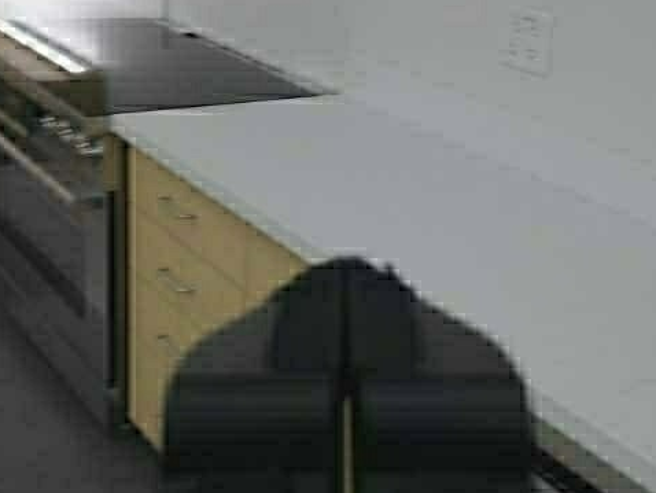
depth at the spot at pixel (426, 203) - 145 cm
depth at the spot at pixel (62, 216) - 198 cm
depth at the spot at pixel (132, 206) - 177 cm
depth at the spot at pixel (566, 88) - 153 cm
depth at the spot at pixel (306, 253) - 129 cm
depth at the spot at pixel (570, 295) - 119 cm
